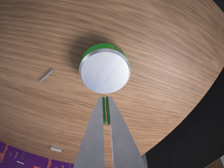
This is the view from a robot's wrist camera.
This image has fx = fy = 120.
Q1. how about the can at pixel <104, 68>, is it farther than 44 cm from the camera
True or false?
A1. False.

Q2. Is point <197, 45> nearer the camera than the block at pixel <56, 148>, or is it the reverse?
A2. Point <197, 45>.

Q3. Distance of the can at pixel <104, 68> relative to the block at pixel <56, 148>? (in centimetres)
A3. 41 cm.

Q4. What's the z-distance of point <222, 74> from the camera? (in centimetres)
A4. 39 cm.

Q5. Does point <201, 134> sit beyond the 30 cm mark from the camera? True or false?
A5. True.

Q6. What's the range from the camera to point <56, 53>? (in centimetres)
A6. 20 cm.

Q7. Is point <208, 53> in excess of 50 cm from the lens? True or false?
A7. False.

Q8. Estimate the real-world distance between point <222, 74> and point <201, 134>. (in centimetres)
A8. 27 cm.

